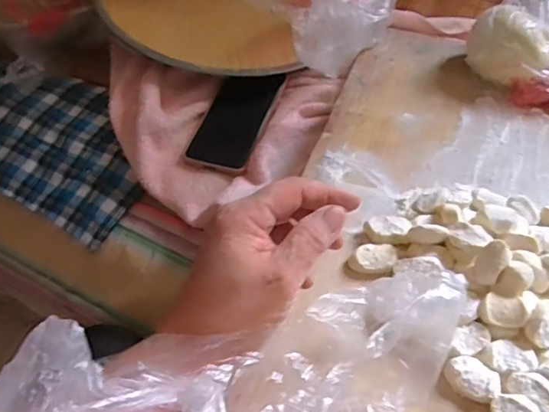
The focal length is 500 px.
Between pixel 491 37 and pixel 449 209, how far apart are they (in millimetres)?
250

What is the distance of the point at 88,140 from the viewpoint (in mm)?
592

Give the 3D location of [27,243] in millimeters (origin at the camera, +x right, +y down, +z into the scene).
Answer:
(-278, 43, 572)

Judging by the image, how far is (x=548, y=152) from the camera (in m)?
0.485

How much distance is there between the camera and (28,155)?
0.602 meters

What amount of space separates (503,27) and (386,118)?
0.162m

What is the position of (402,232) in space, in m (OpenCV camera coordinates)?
(0.103, 0.021, 0.397)

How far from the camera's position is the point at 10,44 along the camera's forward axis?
62.6 centimetres

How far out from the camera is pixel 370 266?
38.2cm

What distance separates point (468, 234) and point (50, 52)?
0.560 metres

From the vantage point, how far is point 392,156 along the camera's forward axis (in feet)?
1.573

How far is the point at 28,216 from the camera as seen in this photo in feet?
1.882

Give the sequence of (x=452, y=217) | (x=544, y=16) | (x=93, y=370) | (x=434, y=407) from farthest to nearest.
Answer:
(x=544, y=16), (x=452, y=217), (x=434, y=407), (x=93, y=370)

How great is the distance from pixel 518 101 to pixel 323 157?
24.0 centimetres

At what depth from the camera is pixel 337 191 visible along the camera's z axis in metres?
0.295

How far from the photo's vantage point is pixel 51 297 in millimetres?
566

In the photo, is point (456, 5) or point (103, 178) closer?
point (103, 178)

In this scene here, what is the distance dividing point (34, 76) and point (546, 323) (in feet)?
1.997

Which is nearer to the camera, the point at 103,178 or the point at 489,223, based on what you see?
the point at 489,223

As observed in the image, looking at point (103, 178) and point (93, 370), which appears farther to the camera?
point (103, 178)

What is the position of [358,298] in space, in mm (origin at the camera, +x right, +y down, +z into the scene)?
(56, 62, 330)

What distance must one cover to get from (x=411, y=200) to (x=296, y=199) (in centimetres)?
18.8

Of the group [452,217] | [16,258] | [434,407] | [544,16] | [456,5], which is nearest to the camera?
[434,407]
